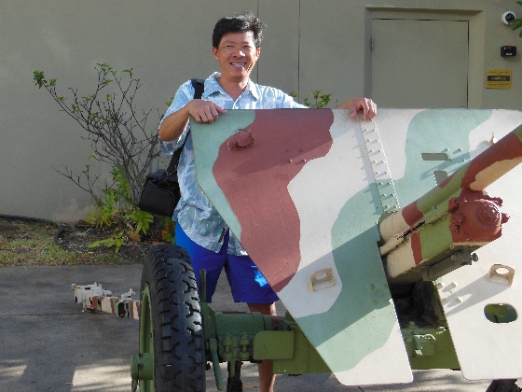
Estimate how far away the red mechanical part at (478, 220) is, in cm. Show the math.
Endpoints: (450, 219), (507, 219)
Real span ≈ 15.1 cm
Span in pixels = 507 - 450 = 57 px
Focal length ≈ 1030 px
Distance from the camera = focal length × real span / span in pixels = 1030 × 15.1 / 57 = 272.9 cm
